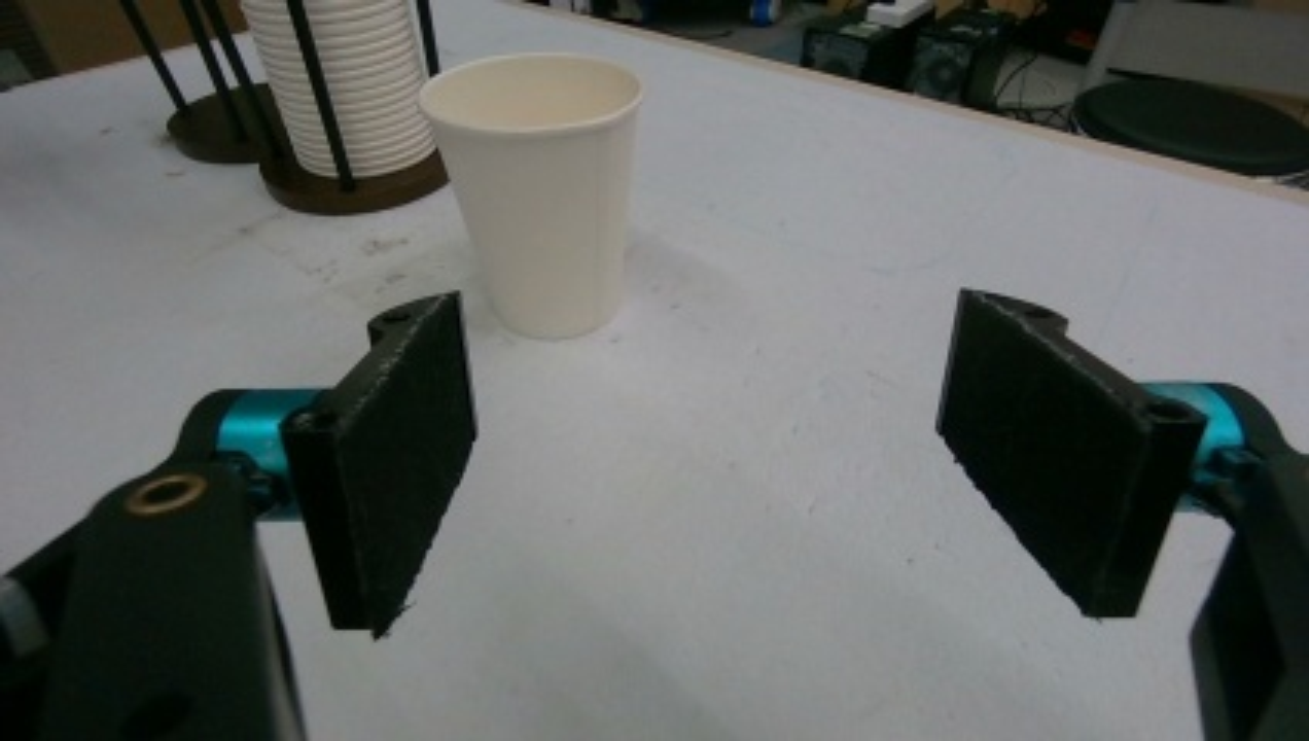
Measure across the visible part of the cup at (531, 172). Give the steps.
Real size ≈ 10.5 cm
Edges: (531, 57), (531, 334)
Size in the image = 334 - 57 = 277 px
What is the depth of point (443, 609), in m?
0.18
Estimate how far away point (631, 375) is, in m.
0.25
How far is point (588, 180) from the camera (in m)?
0.22
